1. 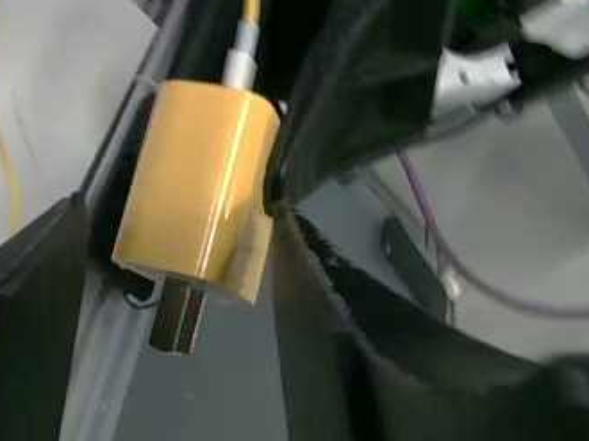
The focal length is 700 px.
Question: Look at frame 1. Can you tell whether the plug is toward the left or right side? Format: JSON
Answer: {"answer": "left"}

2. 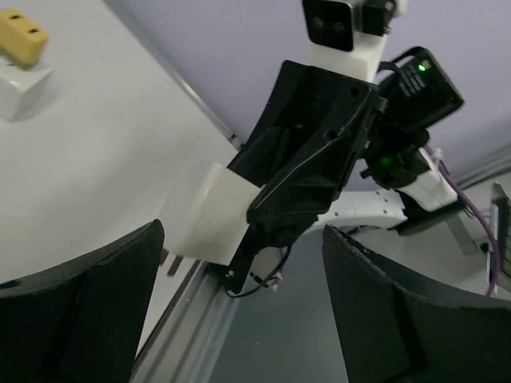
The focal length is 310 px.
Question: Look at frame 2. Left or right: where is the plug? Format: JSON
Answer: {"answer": "left"}

